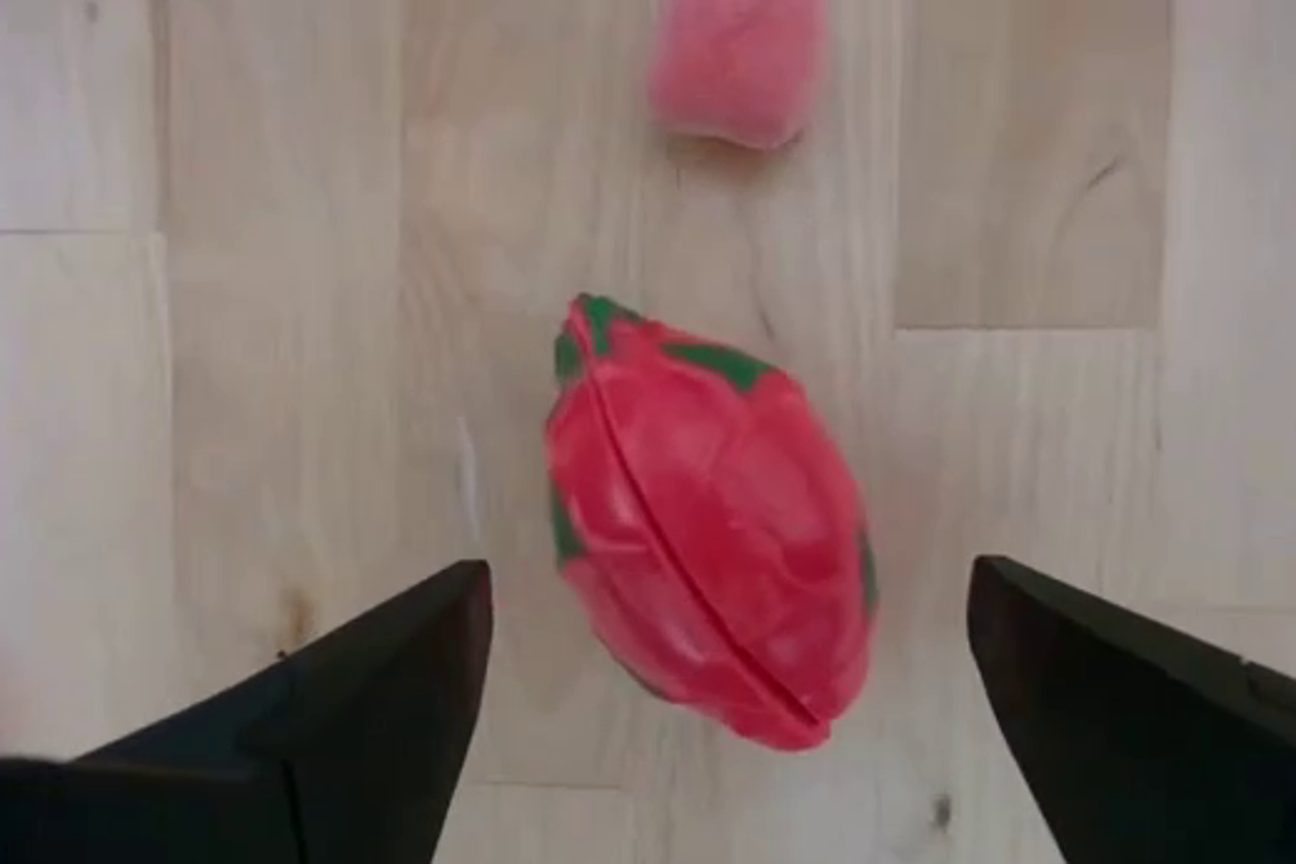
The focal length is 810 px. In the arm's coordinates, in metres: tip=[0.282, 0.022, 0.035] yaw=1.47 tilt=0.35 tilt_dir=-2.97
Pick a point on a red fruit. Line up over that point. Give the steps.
Red fruit: pixel (715, 560)
Where the gripper would land: (729, 589)
Error right in the image ~ -0.002 m
Error up in the image ~ 0.005 m
Image right, in the arm's axes = (cos(yaw), sin(yaw)) = (cos(1.47), sin(1.47)) = (0.101, 0.995)
Image up, in the arm's axes = (-sin(yaw), cos(yaw)) = (-0.995, 0.101)
Move = error right * image right + error up * image up = -0.002 * (0.101, 0.995) + 0.005 * (-0.995, 0.101) = (-0.005, -0.001) m
New position = tip + move = (0.282, 0.022) + (-0.005, -0.001) = (0.277, 0.021) m
Length of the move = sqrt((-0.005)**2 + (-0.001)**2) = 0.005 m
Lined up already (within 0.02 m)? 0.005 < 0.02, so yes
